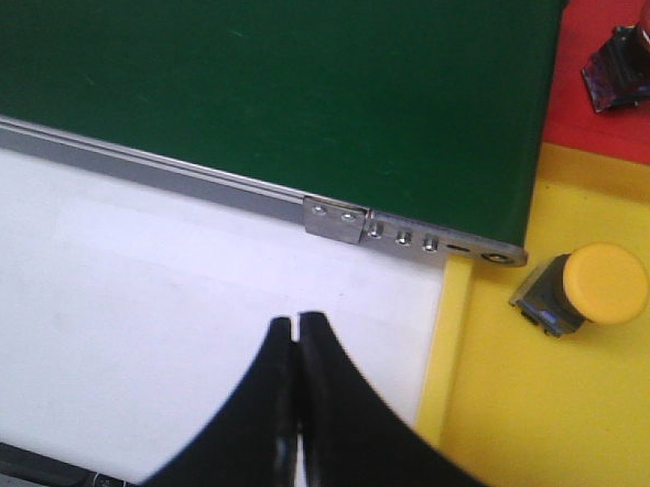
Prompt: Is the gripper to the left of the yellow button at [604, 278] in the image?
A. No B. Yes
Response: B. Yes

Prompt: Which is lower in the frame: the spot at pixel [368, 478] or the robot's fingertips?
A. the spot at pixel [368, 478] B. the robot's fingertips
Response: A. the spot at pixel [368, 478]

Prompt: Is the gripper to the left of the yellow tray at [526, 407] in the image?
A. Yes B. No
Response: A. Yes

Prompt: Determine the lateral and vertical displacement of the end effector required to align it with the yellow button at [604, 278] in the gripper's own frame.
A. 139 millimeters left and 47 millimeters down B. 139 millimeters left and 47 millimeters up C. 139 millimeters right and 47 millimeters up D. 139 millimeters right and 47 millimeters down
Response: D. 139 millimeters right and 47 millimeters down

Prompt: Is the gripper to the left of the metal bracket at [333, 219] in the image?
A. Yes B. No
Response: A. Yes

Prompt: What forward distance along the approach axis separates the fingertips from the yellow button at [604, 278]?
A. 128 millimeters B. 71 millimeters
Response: A. 128 millimeters

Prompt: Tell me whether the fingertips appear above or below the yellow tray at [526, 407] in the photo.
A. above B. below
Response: A. above

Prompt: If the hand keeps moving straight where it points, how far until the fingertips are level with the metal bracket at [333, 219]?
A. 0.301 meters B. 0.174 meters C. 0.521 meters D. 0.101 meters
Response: B. 0.174 meters

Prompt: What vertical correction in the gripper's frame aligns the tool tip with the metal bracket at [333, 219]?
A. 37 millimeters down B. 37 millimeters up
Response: A. 37 millimeters down

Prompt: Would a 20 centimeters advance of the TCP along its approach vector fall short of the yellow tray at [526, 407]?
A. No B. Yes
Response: A. No

